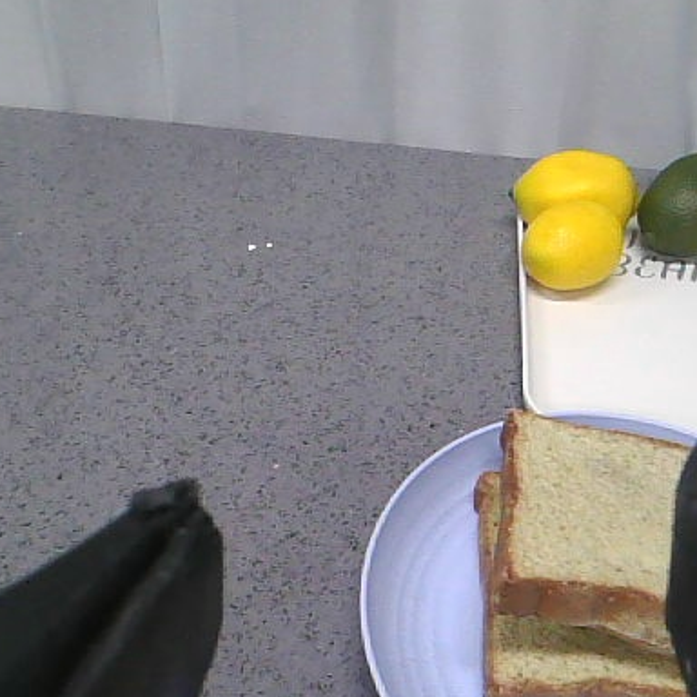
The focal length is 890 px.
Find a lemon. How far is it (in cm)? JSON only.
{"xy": [570, 245], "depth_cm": 56.2}
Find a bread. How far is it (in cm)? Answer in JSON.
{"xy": [547, 668], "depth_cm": 34.3}
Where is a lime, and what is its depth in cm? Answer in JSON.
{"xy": [692, 206], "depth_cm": 60.7}
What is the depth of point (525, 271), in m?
0.594
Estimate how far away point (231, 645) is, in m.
0.365
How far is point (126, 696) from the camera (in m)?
0.084
